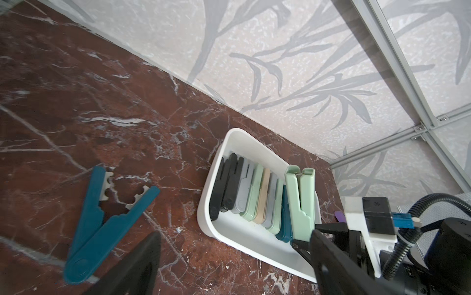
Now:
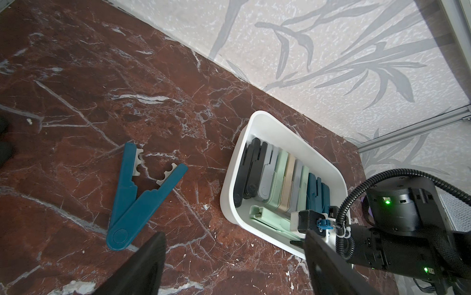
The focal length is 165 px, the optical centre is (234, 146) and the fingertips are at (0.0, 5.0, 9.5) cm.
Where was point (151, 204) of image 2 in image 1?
[118, 230]
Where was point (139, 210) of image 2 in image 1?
[104, 237]
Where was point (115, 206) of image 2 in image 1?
[78, 234]
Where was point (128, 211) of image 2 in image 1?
[92, 238]
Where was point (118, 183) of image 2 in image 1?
[82, 209]
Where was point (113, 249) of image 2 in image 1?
[71, 283]
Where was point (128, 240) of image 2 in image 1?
[89, 270]
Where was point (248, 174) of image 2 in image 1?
[225, 188]
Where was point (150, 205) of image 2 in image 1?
[117, 231]
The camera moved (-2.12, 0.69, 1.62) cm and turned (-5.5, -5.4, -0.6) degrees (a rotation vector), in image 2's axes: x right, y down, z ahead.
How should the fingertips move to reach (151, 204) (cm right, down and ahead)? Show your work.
Same point in image 1: (118, 230)
Lens distortion: small
With the camera's turn undone = (118, 230) rotated by (5.5, 5.4, 0.6) degrees = (143, 206)
Parallax in x = 143 - 151 = -8 px, too small to triangulate
Depth ~ 24.4 cm
Right of the camera ~ -12.3 cm
Down from the camera ~ 8.0 cm
From the fingertips = (right, down, depth) - fingertips = (-12.3, 8.0, 24.4) - (0.0, 5.0, 9.5) = (-12.3, 3.0, 14.9) cm
Between the fingers? no
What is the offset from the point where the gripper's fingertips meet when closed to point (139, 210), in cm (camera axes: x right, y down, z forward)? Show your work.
Same point in image 1: (104, 237)
Lens distortion: small
With the camera's turn undone = (104, 237) rotated by (5.5, 5.4, 0.6) degrees = (132, 211)
Parallax in x = 132 - 139 = -7 px, too small to triangulate
Depth ~ 23.3 cm
Right of the camera ~ -13.5 cm
Down from the camera ~ 8.5 cm
From the fingertips = (right, down, depth) - fingertips = (-13.5, 8.5, 23.3) - (0.0, 5.0, 9.5) = (-13.5, 3.5, 13.8) cm
Between the fingers? no
